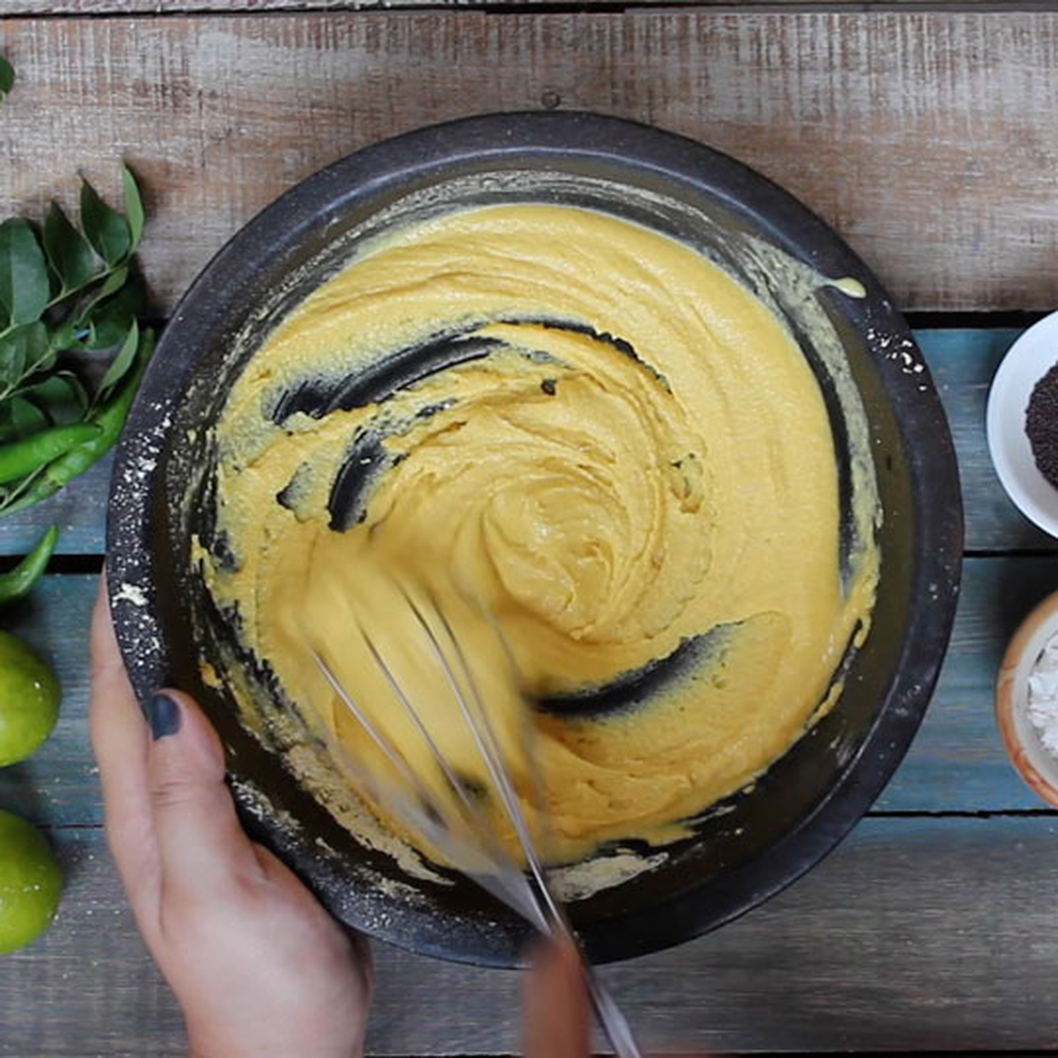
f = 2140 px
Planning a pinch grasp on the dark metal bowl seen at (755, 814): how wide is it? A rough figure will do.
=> 26 cm
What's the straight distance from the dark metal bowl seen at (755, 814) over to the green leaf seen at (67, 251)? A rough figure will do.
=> 29 cm
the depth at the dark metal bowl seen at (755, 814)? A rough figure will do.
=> 69 cm
